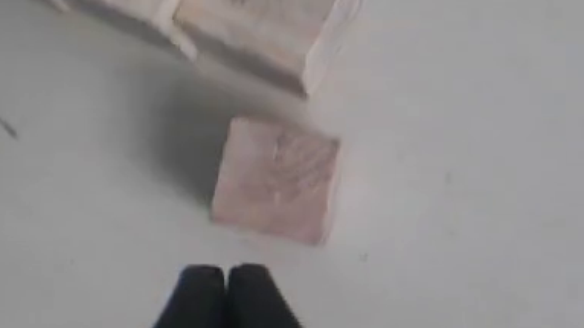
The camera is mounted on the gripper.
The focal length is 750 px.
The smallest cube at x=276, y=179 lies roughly 131 mm from the fingertips.
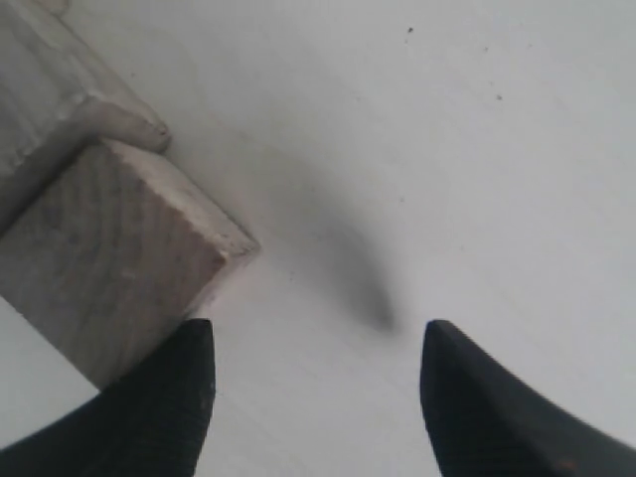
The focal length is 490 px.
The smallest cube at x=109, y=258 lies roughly 54 mm from the fingertips.
